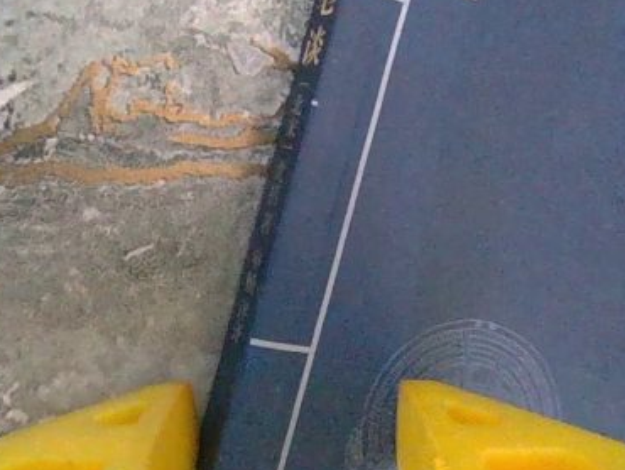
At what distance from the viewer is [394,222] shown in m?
0.089

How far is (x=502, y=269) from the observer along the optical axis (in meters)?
0.098

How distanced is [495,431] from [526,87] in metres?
0.047

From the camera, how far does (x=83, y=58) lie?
0.077 metres

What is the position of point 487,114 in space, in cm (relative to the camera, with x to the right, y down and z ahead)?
(2.4, -1.7, 9.2)

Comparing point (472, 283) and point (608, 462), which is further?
point (472, 283)

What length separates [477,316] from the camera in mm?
97

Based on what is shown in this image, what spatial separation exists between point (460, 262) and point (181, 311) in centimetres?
3.9

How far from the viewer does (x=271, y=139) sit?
0.091 meters

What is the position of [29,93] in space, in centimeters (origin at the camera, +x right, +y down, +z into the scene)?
(-3.3, -1.6, 7.5)

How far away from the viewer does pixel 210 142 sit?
0.087 meters

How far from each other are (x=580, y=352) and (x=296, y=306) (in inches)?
1.93

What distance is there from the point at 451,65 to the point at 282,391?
0.049 meters

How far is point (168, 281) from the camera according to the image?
0.292ft

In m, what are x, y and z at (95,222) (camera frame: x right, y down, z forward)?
(-0.027, -0.002, 0.082)

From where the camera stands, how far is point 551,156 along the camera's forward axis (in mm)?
98

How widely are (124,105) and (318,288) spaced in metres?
0.034

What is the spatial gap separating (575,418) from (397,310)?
0.039 m

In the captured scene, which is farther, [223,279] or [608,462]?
[223,279]

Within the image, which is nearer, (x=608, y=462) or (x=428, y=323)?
(x=608, y=462)

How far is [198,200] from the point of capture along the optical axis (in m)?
0.088
